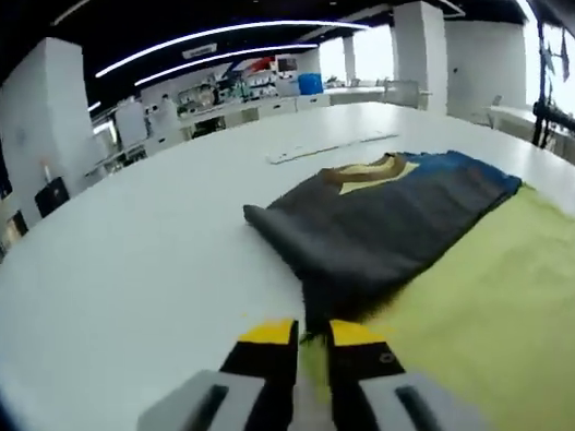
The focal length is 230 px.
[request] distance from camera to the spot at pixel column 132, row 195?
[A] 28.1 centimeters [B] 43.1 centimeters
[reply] [B] 43.1 centimeters
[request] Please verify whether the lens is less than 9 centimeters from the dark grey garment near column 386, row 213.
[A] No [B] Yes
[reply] [A] No
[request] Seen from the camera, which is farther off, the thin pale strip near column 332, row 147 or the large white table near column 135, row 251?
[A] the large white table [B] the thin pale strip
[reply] [B] the thin pale strip
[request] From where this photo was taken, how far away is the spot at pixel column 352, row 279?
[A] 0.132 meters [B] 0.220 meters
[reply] [A] 0.132 meters
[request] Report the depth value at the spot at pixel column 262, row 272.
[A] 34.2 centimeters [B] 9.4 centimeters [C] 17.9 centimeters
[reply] [C] 17.9 centimeters
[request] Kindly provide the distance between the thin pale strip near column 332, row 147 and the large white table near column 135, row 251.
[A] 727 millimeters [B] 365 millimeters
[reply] [B] 365 millimeters
